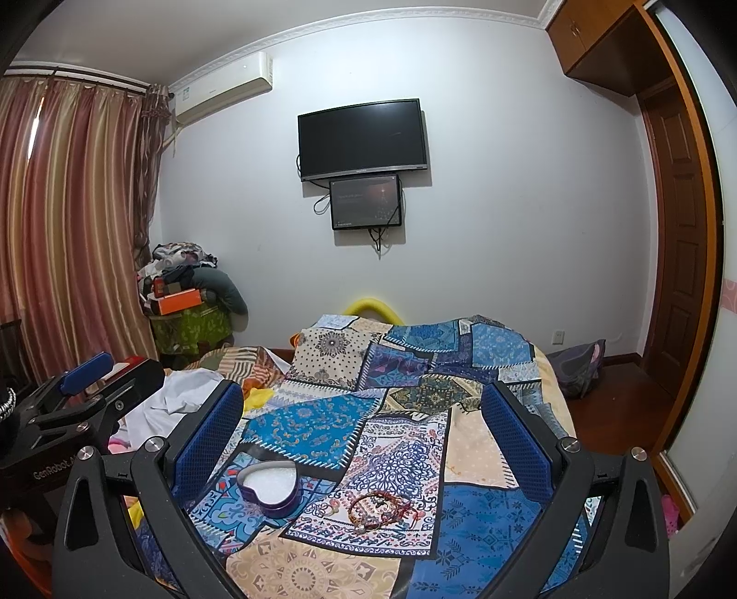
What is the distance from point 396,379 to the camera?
802 millimetres

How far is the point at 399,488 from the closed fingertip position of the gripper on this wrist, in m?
0.285

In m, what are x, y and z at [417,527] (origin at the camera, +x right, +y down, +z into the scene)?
(0.067, 0.255, 0.247)

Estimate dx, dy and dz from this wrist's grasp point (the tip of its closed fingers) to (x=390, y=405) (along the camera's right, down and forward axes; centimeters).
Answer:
(7.1, 19.0, 47.9)

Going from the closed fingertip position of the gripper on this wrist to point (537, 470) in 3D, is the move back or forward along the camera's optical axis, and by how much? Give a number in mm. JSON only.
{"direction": "back", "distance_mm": 67}

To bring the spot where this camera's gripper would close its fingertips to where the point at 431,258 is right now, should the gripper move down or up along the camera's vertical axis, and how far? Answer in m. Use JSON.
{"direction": "up", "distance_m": 0.301}

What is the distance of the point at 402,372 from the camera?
83.4 centimetres

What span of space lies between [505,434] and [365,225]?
152.1 cm

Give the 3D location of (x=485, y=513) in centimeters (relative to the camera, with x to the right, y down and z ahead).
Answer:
(15.4, 25.4, 25.2)

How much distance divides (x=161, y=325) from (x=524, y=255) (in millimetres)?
2292

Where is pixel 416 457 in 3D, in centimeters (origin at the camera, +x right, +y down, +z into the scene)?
(8.4, 22.5, 36.9)

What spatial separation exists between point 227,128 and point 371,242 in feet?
4.448

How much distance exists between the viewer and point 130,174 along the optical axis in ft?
4.776

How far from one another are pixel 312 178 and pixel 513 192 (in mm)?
1164

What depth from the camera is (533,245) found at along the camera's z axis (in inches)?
55.80

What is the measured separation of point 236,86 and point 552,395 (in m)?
2.292

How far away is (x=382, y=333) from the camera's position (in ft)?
3.134

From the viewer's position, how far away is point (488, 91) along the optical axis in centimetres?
121.8

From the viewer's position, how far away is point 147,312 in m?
1.503

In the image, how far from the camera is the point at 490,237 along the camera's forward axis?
4.814ft

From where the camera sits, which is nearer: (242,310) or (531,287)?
(531,287)

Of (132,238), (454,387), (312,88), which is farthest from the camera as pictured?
(132,238)

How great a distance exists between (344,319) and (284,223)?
0.954m

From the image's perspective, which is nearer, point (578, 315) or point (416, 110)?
point (416, 110)

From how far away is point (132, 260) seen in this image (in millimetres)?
1518

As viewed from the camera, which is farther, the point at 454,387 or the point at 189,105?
the point at 189,105

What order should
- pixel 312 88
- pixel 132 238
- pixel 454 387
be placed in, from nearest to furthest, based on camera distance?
pixel 454 387 < pixel 312 88 < pixel 132 238
